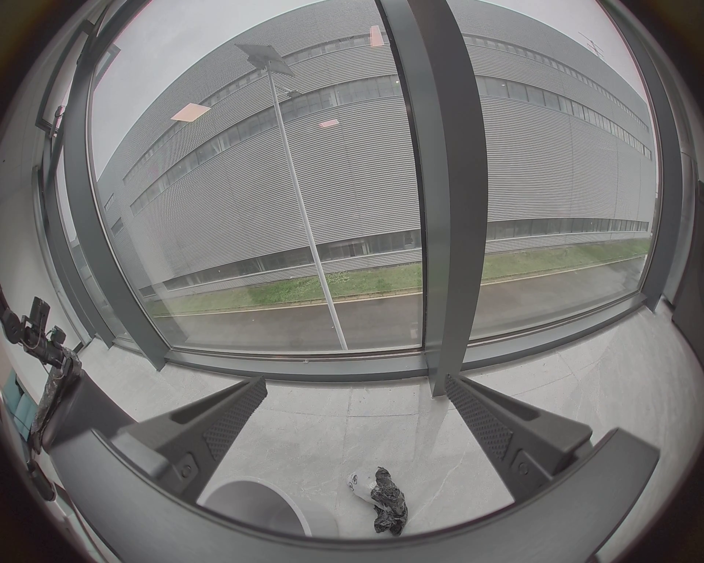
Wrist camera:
Find the depth of the spot at 487,273. In centimetres, please. -> 47.0
For the spot at 511,230 and the spot at 503,326, whose distance to the camera is larger? -> spot at 503,326
What's the camera depth reading for the spot at 291,157? In centimetres, please. -> 36.4
Where along the depth axis is the spot at 498,224, counting from the camera? In centimetres, please. -> 39.9
Estimate, in the real 3D scene, the distance from the spot at 487,273 to the spot at 503,326. In centimetres, please. -> 25.0
What's the depth to the spot at 283,163? In centimetres, please. -> 37.2
